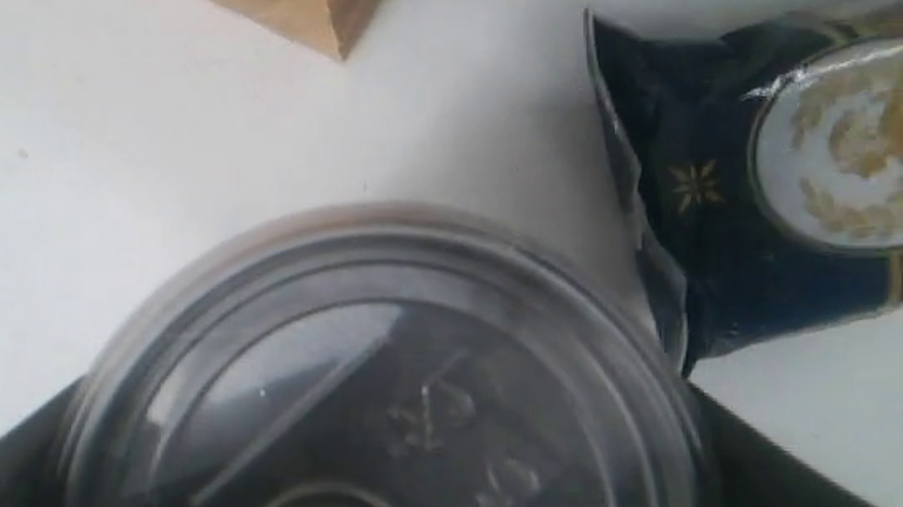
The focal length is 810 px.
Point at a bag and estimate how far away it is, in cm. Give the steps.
Location: (754, 140)
Edge pixels: (745, 29), (761, 340)
Apparent size = √((761 - 745)² + (340 - 29)²) = 311 px
Actual size ≈ 8.1 cm
Distance from the camera = focal length · actual size / apparent size = 810 · 8.1 / 311 = 21.1 cm
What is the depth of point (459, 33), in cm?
24.9
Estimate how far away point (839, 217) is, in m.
0.201
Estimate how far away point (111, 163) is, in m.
0.244
